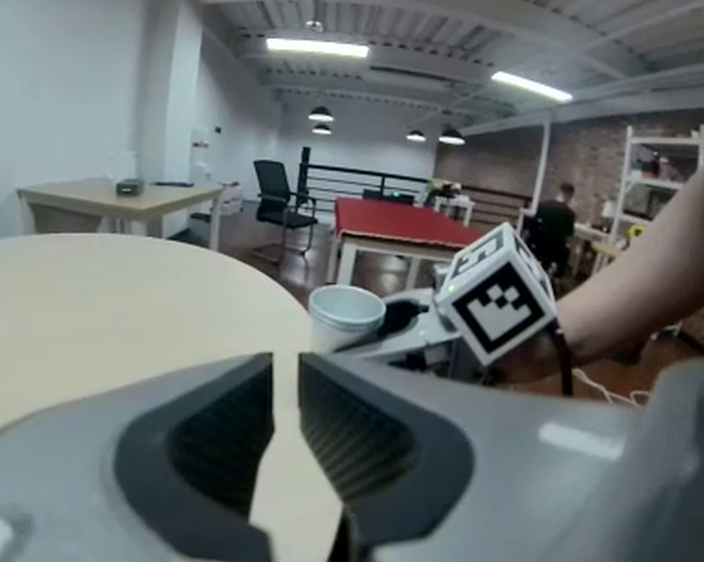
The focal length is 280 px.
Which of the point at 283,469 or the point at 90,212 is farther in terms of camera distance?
the point at 90,212

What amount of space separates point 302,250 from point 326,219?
170.3 cm

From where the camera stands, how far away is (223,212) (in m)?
3.606

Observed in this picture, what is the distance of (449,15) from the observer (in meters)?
1.718

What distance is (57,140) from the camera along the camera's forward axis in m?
0.866

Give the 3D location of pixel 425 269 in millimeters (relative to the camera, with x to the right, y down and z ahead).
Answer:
(722, -106, 2819)

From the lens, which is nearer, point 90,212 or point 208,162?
point 90,212

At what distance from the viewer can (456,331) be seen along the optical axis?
0.714 feet

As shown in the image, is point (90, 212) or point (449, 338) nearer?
point (449, 338)

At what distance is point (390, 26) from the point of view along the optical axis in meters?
2.465

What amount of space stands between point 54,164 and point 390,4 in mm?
2804

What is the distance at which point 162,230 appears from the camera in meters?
2.025

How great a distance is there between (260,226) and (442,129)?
3.561m

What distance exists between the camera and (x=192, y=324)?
1.235 feet

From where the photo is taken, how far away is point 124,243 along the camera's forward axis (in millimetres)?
556

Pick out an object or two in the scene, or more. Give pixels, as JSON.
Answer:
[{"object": "cups", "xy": [344, 311]}]

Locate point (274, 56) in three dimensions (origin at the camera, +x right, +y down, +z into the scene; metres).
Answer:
(-0.892, -3.044, 2.867)

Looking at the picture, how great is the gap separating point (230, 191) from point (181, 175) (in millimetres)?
1688
